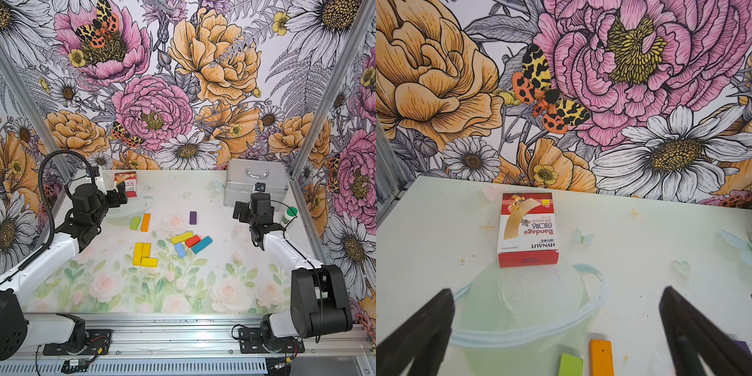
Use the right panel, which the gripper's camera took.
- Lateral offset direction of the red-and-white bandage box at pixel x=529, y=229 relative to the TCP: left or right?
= left
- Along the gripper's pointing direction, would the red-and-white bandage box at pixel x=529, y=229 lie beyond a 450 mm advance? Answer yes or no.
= No.
